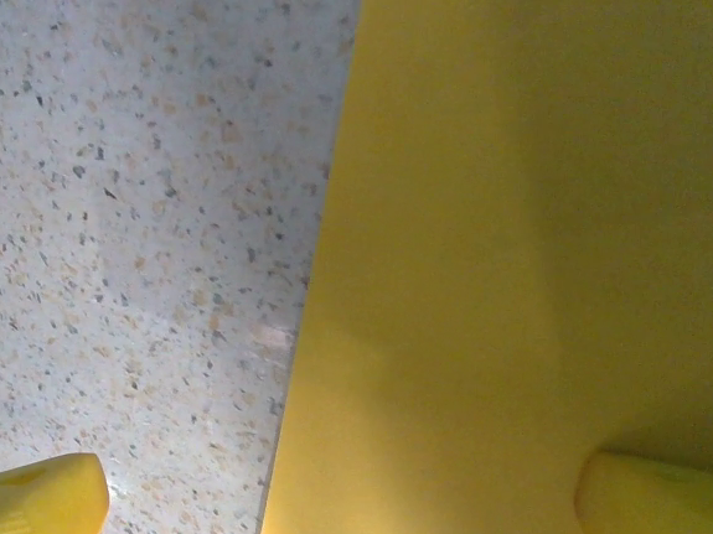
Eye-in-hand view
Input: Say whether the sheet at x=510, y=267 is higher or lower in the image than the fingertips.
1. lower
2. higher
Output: 2
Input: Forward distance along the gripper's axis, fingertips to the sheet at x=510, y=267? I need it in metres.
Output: 0.012 metres
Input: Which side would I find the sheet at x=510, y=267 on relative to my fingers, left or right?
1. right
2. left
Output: 1
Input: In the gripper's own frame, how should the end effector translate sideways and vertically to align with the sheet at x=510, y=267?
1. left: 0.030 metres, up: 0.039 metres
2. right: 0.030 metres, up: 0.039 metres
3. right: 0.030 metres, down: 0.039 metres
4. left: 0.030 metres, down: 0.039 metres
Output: 2
